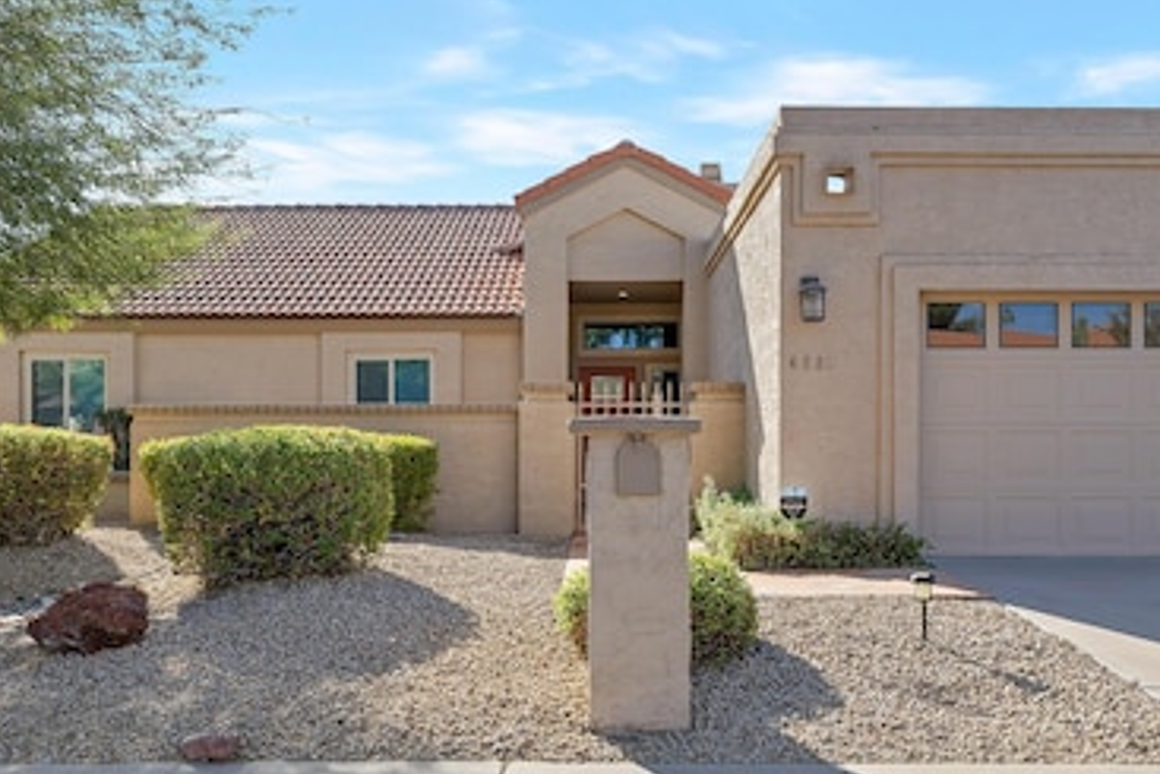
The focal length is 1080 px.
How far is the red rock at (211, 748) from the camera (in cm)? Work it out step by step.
Edge pixels: (177, 750), (244, 747)
Real span: about 35.1 cm
Span in the image = sqrt((244 - 177)^2 + (750 - 747)^2) = 67 px
Distance from the camera = focal length * real span / span in the image = 1080 * 35.1 / 67 = 565.8 cm
